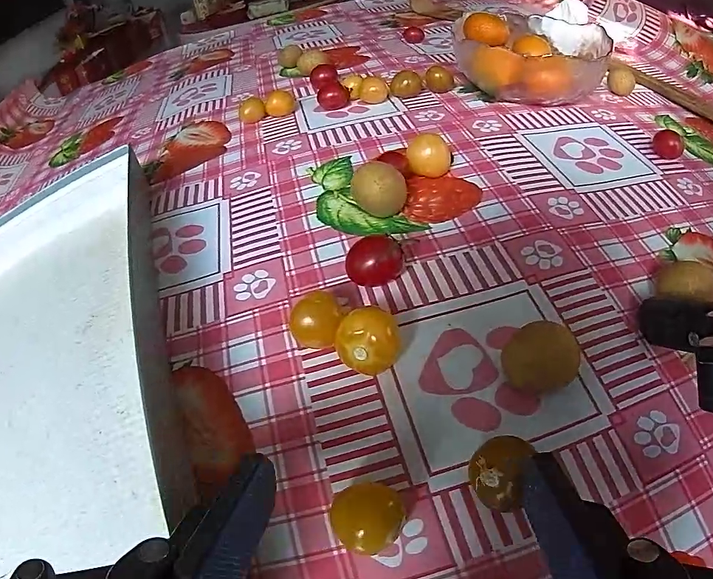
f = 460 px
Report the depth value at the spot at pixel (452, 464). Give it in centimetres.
13.5 centimetres, roughly.

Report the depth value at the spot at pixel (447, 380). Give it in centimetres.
15.6 centimetres, roughly.

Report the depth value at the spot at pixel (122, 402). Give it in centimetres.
16.7 centimetres, roughly.

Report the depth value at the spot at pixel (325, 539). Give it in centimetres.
12.4 centimetres, roughly.

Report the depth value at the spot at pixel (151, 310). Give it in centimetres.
18.3 centimetres, roughly.

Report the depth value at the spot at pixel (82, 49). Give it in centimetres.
257.5 centimetres, roughly.

